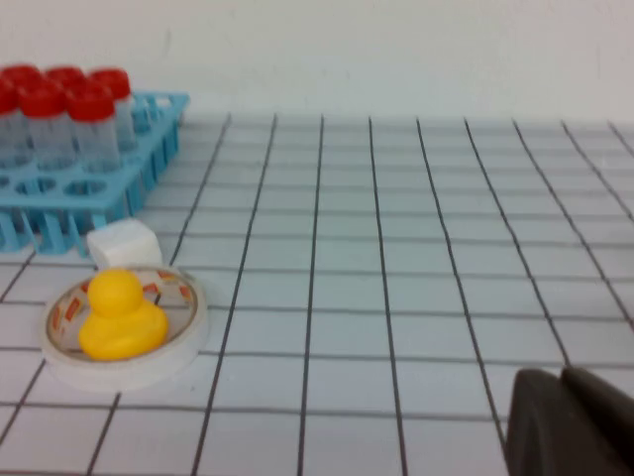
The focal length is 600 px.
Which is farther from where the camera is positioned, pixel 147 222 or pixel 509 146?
pixel 509 146

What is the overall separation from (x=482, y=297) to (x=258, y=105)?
0.32 meters

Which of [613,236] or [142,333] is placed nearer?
[142,333]

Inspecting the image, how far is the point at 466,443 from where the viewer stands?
0.921 ft

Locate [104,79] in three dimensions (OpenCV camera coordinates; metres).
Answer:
(-0.134, -0.109, 0.393)

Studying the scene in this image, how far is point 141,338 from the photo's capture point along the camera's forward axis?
0.31m

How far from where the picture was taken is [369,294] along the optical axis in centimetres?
36.7

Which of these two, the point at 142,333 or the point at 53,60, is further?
the point at 53,60

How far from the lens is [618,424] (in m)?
0.09

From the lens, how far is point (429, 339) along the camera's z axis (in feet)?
1.10

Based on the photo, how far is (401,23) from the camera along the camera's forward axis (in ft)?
1.78

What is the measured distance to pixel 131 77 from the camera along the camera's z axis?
0.58 m

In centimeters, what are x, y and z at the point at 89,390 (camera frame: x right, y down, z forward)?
(-10.9, 7.1, 29.8)

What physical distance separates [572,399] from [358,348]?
23.4cm

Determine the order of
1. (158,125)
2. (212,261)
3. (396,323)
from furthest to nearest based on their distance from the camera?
(158,125) → (212,261) → (396,323)

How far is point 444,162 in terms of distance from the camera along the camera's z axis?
1.694ft

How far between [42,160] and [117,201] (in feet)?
0.18

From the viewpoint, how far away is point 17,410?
288 mm

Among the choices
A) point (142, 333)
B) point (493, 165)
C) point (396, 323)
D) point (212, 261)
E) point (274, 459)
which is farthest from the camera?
point (493, 165)

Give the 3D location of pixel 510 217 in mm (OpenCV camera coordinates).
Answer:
(149, -21, 445)

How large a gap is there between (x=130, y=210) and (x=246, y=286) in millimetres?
110

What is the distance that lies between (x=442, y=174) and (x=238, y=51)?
223 mm
